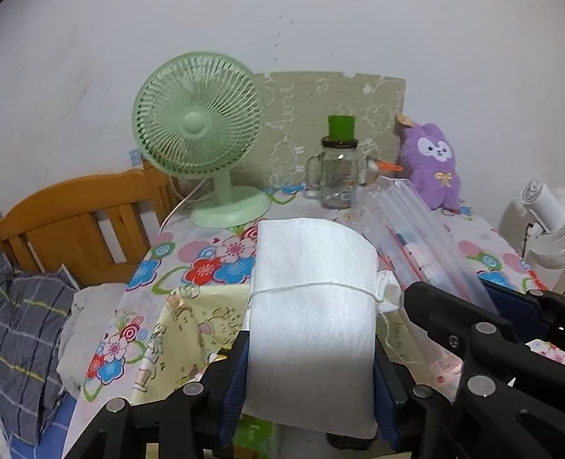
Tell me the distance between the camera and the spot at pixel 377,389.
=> Around 0.081m.
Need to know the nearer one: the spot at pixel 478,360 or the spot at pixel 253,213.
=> That's the spot at pixel 478,360.
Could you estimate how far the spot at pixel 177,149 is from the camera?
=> The depth is 0.393m.
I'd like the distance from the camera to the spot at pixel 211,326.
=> Maybe 0.236m.
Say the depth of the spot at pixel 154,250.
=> Roughly 0.468m from the viewpoint.
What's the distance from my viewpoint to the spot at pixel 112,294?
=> Roughly 0.472m.
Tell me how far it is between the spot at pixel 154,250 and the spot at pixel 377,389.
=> Just about 0.475m.
